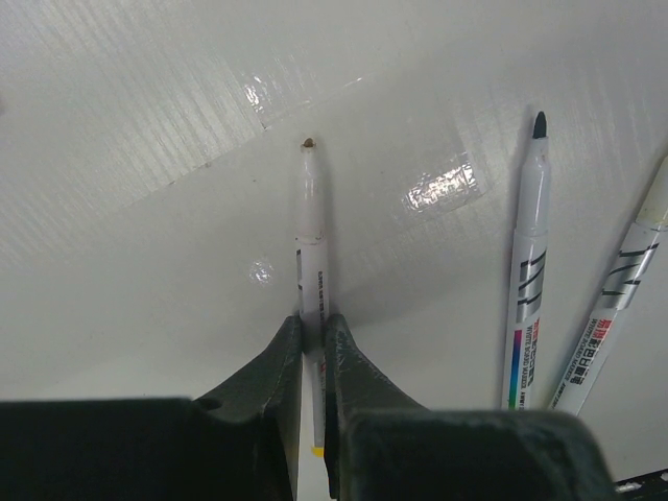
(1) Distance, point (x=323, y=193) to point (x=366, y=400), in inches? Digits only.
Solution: 2.7
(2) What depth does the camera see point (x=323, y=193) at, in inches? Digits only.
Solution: 4.9
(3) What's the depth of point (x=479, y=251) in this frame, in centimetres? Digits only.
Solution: 13.5
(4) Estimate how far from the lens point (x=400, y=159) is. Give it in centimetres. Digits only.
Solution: 12.1
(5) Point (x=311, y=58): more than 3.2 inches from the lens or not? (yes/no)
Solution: yes
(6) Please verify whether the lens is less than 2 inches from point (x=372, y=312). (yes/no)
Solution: no
